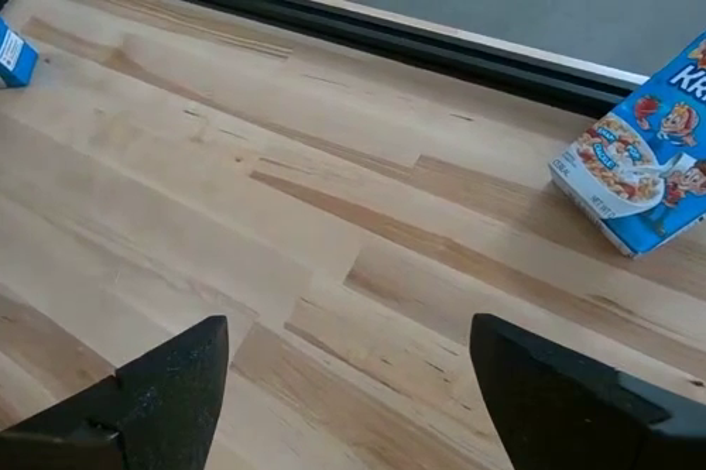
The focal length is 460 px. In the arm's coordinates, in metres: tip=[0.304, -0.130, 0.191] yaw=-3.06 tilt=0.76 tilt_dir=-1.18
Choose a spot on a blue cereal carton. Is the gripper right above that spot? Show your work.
Blue cereal carton: pixel (655, 167)
Where the gripper would land: (416, 393)
Gap right in the image ≈ 0.142 m
Gap up in the image ≈ 0.114 m
Image right, in the arm's axes = (cos(yaw), sin(yaw)) = (cos(-3.06), sin(-3.06)) = (-0.997, -0.082)
Image up, in the arm's axes = (-sin(yaw), cos(yaw)) = (0.082, -0.997)
Move = gap right × image right + gap up × image up = 0.142 × (-0.997, -0.082) + 0.114 × (0.082, -0.997) = (-0.132, -0.125) m
New position = tip + move = (0.304, -0.130) + (-0.132, -0.125) = (0.172, -0.255) m
Length of the move = √((-0.132)² + (-0.125)²) = 0.182 m
Lined up (within 0.02 m)? 0.182 ≥ 0.02, so no
